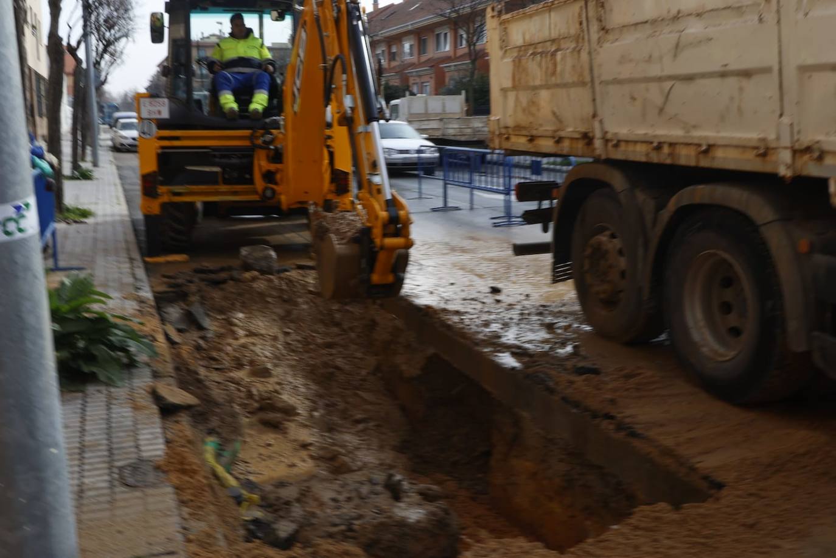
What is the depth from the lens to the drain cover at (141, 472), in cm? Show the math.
Opposite edges: (117, 474), (164, 475)
Actual span across the view ≈ 23.0 cm
Apparent span = √((164 − 117)² + (475 − 474)²) = 47 px
Focal length ≈ 900 px
Depth = focal length × actual span ÷ apparent span = 900 × 23.0 ÷ 47 = 440.4 cm
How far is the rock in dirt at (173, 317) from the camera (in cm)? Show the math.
Opposite edges: (161, 307), (189, 326)
Actual span across the view ≈ 32.5 cm
Apparent span = √((189 − 161)² + (326 − 307)²) = 34 px
Depth = focal length × actual span ÷ apparent span = 900 × 32.5 ÷ 34 = 860.3 cm
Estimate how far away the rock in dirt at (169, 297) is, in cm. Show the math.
Opposite edges: (154, 296), (188, 295)
Actual span across the view ≈ 35.6 cm
Apparent span = √((188 − 154)² + (296 − 295)²) = 34 px
Depth = focal length × actual span ÷ apparent span = 900 × 35.6 ÷ 34 = 942.4 cm
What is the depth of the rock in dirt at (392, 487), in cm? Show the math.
Opposite edges: (394, 473), (394, 500)
Actual span across the view ≈ 17.8 cm
Apparent span = 500 − 473 = 27 px
Depth = focal length × actual span ÷ apparent span = 900 × 17.8 ÷ 27 = 593.3 cm
